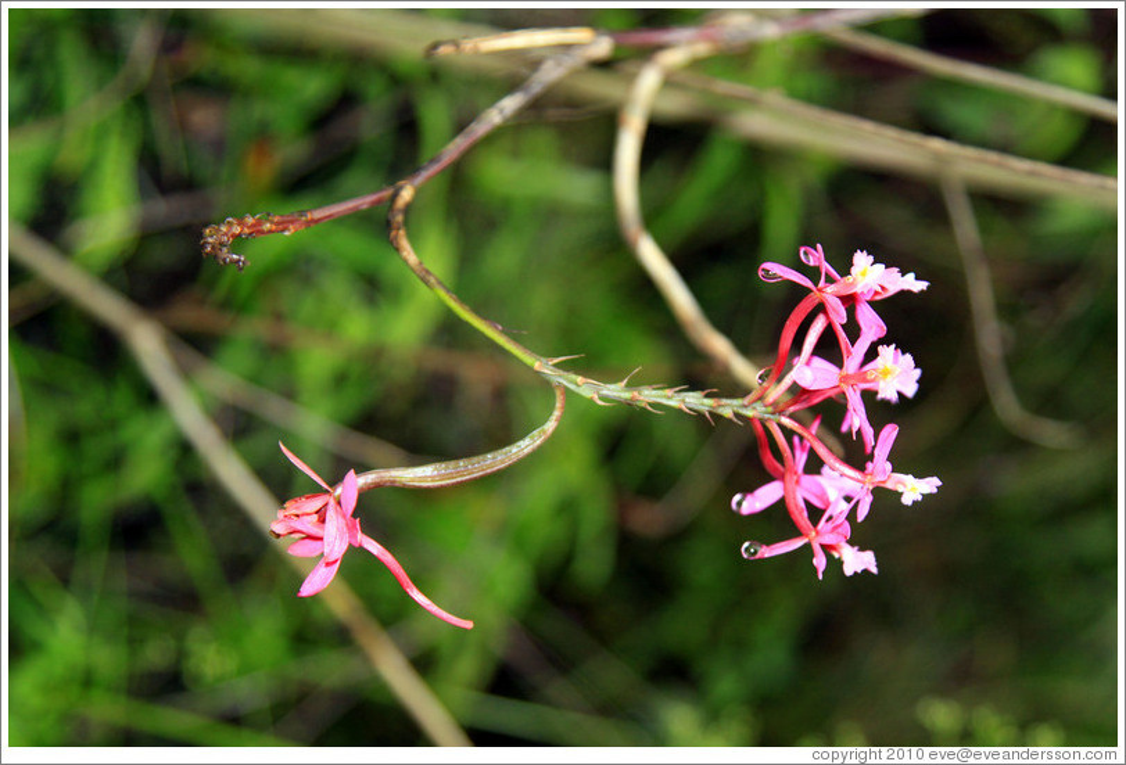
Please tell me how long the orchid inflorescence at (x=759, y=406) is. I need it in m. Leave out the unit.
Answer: 0.091
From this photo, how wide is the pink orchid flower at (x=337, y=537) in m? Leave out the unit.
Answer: 0.016
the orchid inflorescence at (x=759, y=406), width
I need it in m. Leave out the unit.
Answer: 0.040
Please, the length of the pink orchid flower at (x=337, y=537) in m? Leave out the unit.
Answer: 0.037
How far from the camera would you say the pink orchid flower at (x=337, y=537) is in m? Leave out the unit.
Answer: 0.153
